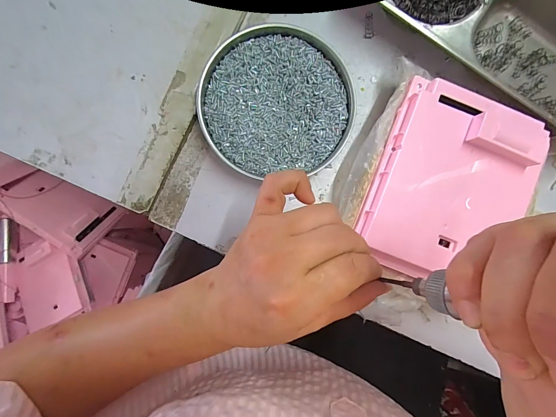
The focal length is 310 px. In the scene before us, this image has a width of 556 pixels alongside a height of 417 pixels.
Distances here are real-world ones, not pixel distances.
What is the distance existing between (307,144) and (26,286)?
22.44 inches

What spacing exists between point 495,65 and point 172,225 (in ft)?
1.158

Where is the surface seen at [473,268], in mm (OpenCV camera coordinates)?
(75, 23, 119)

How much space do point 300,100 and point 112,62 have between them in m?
0.173

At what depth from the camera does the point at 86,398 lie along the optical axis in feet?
0.736

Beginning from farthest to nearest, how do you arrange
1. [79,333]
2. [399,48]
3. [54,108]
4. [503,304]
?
[399,48]
[54,108]
[79,333]
[503,304]

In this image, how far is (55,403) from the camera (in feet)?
0.721

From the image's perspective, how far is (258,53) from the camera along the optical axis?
27.9 centimetres

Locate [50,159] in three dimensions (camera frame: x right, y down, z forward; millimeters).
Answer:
(-202, -43, 275)

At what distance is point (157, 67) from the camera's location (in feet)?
0.920

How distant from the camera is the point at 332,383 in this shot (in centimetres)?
25.6

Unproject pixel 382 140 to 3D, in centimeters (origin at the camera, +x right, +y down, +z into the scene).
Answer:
(9.1, -5.9, 26.9)

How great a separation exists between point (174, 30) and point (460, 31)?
10.00 inches

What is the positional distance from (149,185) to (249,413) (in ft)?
0.652

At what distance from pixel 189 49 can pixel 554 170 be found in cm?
37.8

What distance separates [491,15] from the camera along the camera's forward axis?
1.014 feet

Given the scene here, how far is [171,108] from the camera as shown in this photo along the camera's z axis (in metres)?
0.281

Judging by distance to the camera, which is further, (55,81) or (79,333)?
(55,81)

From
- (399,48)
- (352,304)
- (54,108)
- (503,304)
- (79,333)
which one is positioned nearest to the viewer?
(503,304)

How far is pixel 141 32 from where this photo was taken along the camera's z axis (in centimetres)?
28.0

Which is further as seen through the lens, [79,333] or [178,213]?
[178,213]

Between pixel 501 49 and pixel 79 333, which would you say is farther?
pixel 501 49

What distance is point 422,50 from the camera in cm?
30.0
